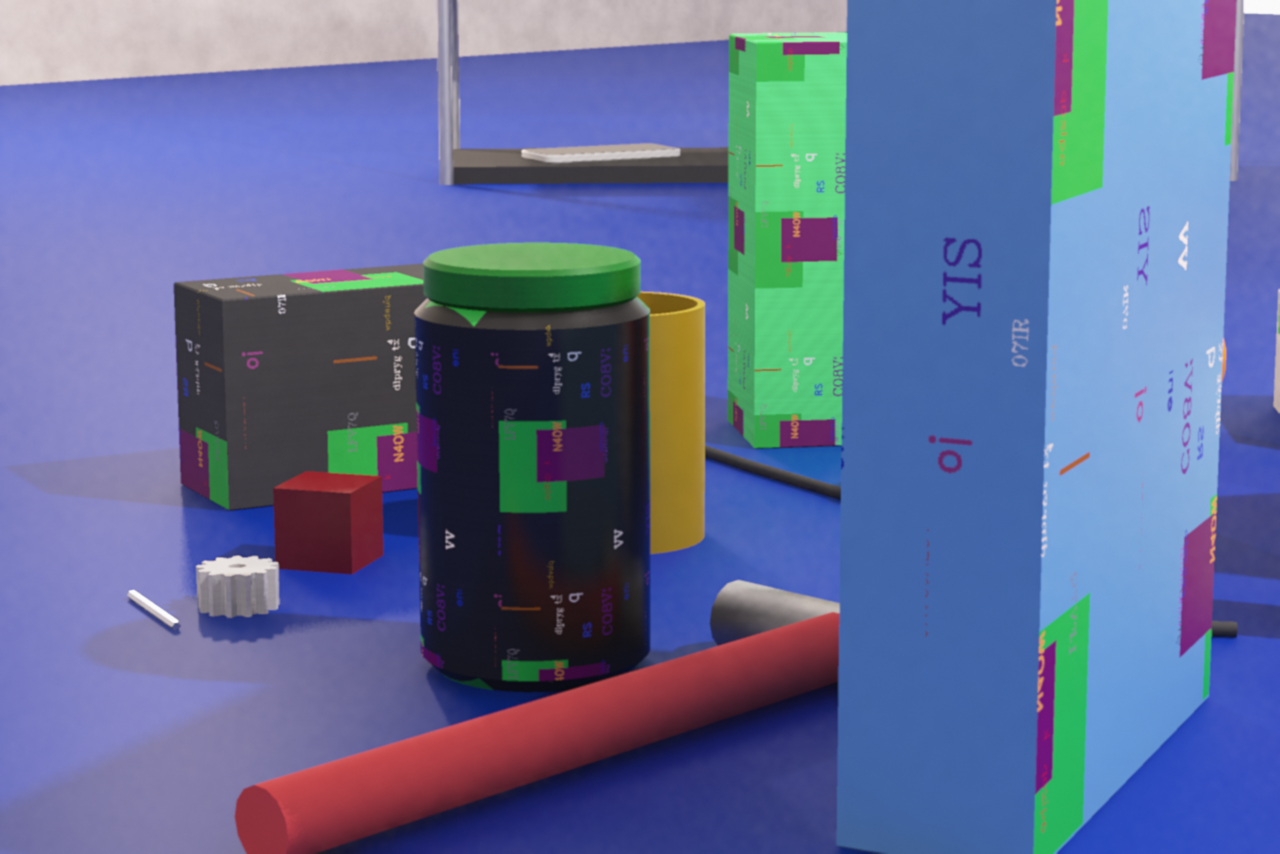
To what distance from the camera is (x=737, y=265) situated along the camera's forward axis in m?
1.41

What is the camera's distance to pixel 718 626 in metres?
1.00

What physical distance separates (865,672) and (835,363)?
596 millimetres

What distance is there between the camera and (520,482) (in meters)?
0.94

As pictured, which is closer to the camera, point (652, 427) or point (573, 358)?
point (573, 358)

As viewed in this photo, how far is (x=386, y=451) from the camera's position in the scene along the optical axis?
4.205 ft

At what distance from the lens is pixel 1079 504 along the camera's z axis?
0.79 m

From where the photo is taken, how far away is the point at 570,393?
0.94 metres

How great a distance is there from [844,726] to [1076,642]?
2.88 inches

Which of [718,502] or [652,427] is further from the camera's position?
[718,502]

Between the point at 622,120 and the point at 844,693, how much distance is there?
258.0 cm

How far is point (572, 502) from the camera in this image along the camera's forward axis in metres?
0.95

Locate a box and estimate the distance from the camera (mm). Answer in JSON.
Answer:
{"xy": [786, 238], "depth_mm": 1364}

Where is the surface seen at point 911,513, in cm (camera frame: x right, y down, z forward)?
(7.8, 2.5, 77.9)

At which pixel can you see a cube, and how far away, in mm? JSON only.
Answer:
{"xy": [328, 522], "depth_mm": 1131}

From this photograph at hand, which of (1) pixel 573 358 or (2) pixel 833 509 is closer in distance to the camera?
(1) pixel 573 358

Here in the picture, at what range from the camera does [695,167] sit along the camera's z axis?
2626mm

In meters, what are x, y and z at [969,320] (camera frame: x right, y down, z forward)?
(0.093, -0.030, 0.761)

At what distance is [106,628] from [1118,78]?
46.9 centimetres
